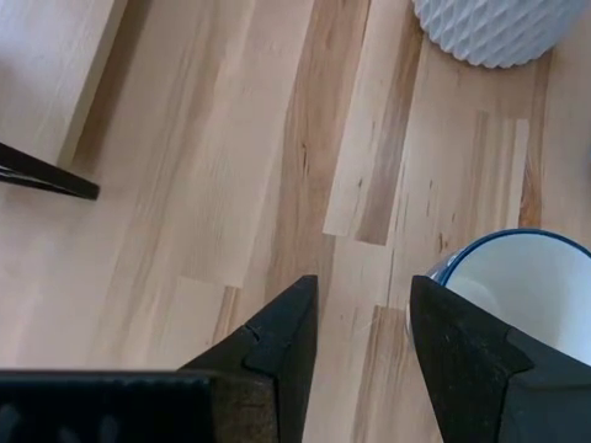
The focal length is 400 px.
> Find the depth of the surface at column 514, row 208.
1. 6 inches
2. 10 inches
2
> Depth comparison between the surface at column 128, row 42 and the surface at column 304, row 281: which is farther?
1. the surface at column 304, row 281
2. the surface at column 128, row 42
2
> what is distance of the surface at column 264, row 166 to the camera
1. 11 inches
2. 16 inches
1
> Report the depth value at the surface at column 569, row 124.
1. 6 inches
2. 11 inches
3. 21 inches
2
> Report the depth value at the surface at column 10, row 272.
1. 11 inches
2. 16 inches
3. 5 inches
4. 8 inches
1
